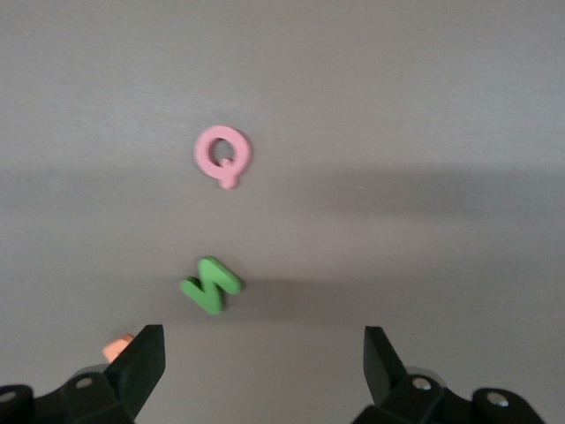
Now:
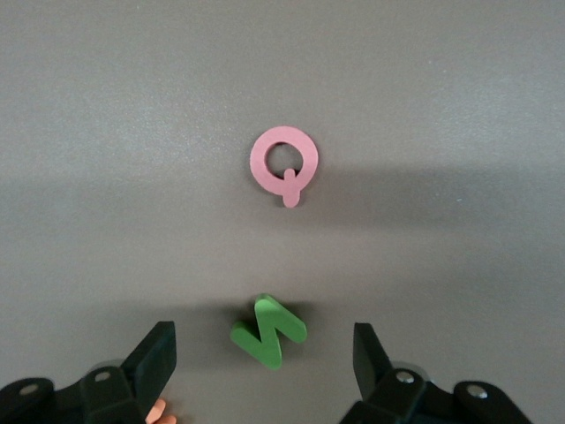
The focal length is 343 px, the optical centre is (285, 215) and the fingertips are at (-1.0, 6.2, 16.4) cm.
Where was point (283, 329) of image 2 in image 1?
[220, 283]
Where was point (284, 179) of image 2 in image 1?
[222, 167]
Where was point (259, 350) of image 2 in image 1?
[203, 298]
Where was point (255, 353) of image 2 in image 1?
[199, 301]
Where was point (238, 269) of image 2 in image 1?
[188, 236]
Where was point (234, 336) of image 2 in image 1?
[182, 287]
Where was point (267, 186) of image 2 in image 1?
[209, 172]
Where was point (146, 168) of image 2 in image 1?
[119, 154]
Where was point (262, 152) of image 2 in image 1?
[204, 145]
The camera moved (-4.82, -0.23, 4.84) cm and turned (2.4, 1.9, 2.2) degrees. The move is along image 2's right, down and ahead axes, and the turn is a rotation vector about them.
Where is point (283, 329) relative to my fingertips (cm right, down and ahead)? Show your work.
Same point in image 1: (220, 283)
Lens distortion: small
Without the rotation = (220, 283) rotated by (-2.4, -1.9, -2.2) degrees = (210, 301)
Disparity in x = 210 − 283 = -73 px
Pixels from centre = 210 − 285 = -75 px
Depth = (focal length × move right − pixels from centre × move ahead) ÷ disparity = (343 × (-4.82) − (-75) × 4.84) ÷ (-73) = (-1653.26 − (-363)) ÷ (-73) = -1290.26 ÷ (-73) = 17.7 cm
Right of the camera = (x − centre x) × depth ÷ focal length = (283 − 285) × 17.7 ÷ 343 = -0.1 cm
Down from the camera = (y − centre y) × depth ÷ focal length = (329 − 215) × 17.7 ÷ 343 = 5.9 cm
From the fingertips = (right, down, depth) − fingertips = (-0.1, 5.9, 17.7) − (-1.0, 6.2, 16.4) = (0.9, -0.3, 1.3) cm
Between the fingers? maybe
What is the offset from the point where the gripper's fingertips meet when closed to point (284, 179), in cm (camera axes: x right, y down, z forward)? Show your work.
Same point in image 1: (222, 167)
Lens distortion: small
Without the rotation = (222, 167) rotated by (-2.4, -1.9, -2.2) degrees = (209, 184)
Disparity in x = 209 − 284 = -75 px
Pixels from centre = 209 − 285 = -76 px
Depth = (focal length × move right − pixels from centre × move ahead) ÷ disparity = (343 × (-4.82) − (-76) × 4.84) ÷ (-75) = (-1653.26 − (-367.84)) ÷ (-75) = -1285.42 ÷ (-75) = 17.1 cm
Right of the camera = (x − centre x) × depth ÷ focal length = (284 − 285) × 17.1 ÷ 343 = 0.0 cm
Down from the camera = (y − centre y) × depth ÷ focal length = (179 − 215) × 17.1 ÷ 343 = -1.8 cm
From the fingertips = (right, down, depth) − fingertips = (0.0, -1.8, 17.1) − (-1.0, 6.2, 16.4) = (1.0, -8.0, 0.7) cm
Between the fingers? no
